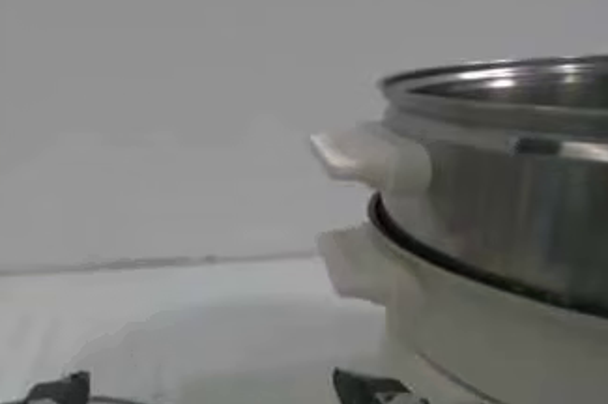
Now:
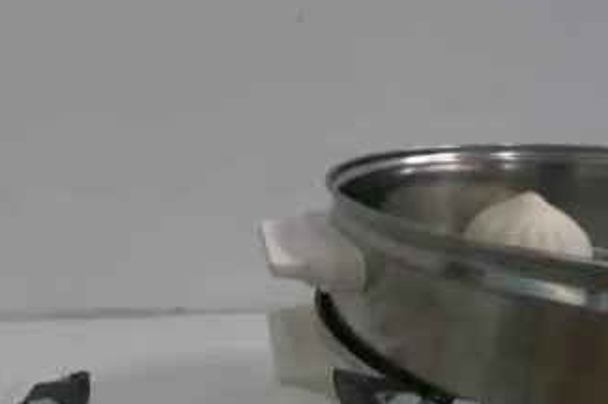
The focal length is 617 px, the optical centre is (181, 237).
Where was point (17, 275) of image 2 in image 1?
[45, 226]
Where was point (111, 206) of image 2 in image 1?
[137, 152]
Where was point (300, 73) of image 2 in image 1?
[328, 7]
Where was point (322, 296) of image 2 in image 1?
[372, 209]
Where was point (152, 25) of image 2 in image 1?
out of view
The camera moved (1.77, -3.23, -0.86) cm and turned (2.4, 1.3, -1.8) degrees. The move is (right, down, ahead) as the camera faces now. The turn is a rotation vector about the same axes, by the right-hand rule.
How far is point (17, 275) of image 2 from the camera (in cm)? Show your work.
Same point in image 1: (45, 226)
Lens distortion: small
Without the rotation = (45, 226) rotated by (-2.4, -1.3, 1.8) degrees = (30, 247)
Shift in y = 247 − 275 = -28 px
Pixels from centre = 247 − 237 = 10 px
Depth = (focal length × move down − pixels from centre × move ahead) ÷ shift = (617 × (-3.23) − 10 × (-0.86)) ÷ (-28) = (-1992.91 − (-8.6)) ÷ (-28) = -1984.31 ÷ (-28) = 70.9 cm
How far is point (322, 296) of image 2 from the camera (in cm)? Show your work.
Same point in image 1: (372, 209)
Lens distortion: small
Without the rotation = (372, 209) rotated by (-2.4, -1.3, 1.8) degrees = (357, 241)
Shift in y = 241 − 296 = -55 px
Pixels from centre = 241 − 237 = 4 px
Depth = (focal length × move down − pixels from centre × move ahead) ÷ shift = (617 × (-3.23) − 4 × (-0.86)) ÷ (-55) = (-1992.91 − (-3.44)) ÷ (-55) = -1989.47 ÷ (-55) = 36.2 cm
